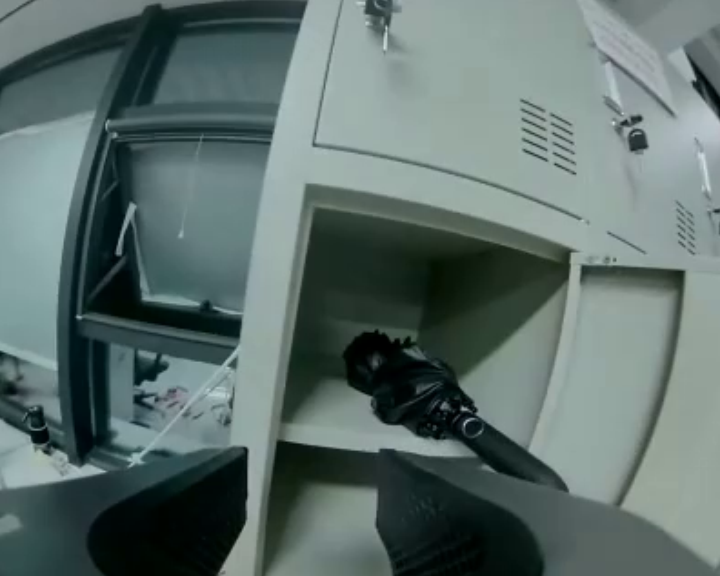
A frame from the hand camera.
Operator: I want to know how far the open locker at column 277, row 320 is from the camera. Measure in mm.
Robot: 190 mm.
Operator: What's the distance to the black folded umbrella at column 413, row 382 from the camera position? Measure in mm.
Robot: 281 mm.
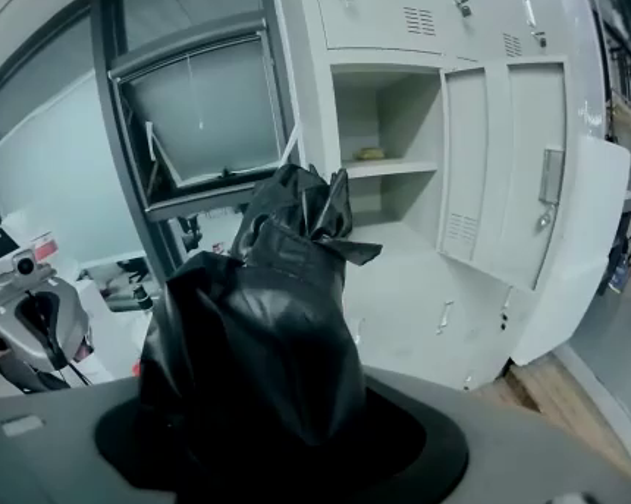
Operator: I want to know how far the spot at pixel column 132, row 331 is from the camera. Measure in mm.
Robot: 1135 mm.
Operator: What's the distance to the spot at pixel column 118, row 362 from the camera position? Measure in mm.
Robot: 869 mm.
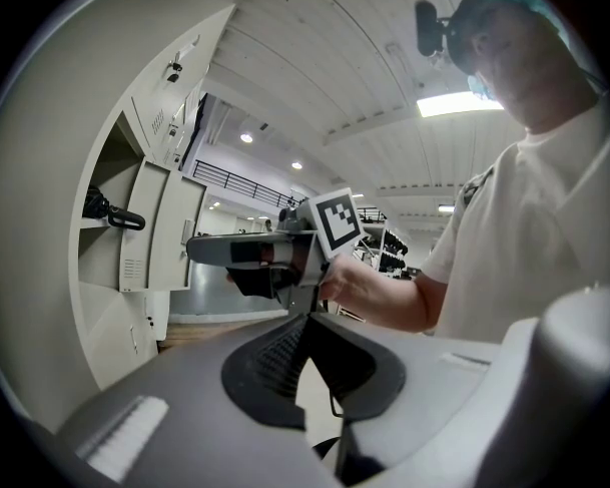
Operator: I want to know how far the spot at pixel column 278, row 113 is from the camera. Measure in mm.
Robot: 1505 mm.
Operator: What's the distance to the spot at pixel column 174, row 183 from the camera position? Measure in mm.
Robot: 396 mm.
